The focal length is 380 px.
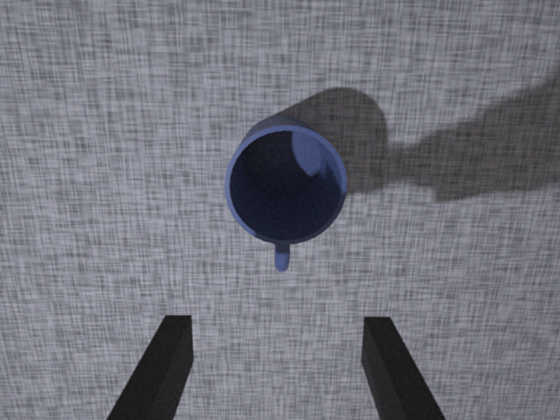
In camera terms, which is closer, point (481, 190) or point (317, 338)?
point (481, 190)

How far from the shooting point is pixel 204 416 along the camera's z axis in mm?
403

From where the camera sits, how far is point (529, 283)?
36.5 cm

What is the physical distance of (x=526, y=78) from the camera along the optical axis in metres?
0.309

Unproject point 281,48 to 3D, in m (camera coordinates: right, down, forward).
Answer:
(0.001, -0.128, 0.299)

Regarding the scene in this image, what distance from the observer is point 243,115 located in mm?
313

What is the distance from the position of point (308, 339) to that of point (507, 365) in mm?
210

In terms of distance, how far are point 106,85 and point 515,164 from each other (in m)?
0.351

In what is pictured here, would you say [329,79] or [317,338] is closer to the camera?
[329,79]

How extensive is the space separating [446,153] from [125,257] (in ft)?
0.989

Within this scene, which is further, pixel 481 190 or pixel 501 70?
pixel 481 190

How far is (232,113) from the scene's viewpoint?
31.3 centimetres

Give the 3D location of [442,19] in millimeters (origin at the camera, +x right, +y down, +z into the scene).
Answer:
(127, -149, 295)

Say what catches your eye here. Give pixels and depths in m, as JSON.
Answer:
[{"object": "mug", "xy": [285, 184], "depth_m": 0.327}]

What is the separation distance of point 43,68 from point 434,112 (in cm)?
31.9

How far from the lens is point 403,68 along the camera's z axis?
0.305 metres

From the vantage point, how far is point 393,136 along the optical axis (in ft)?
1.053

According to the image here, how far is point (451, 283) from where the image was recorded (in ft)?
1.191
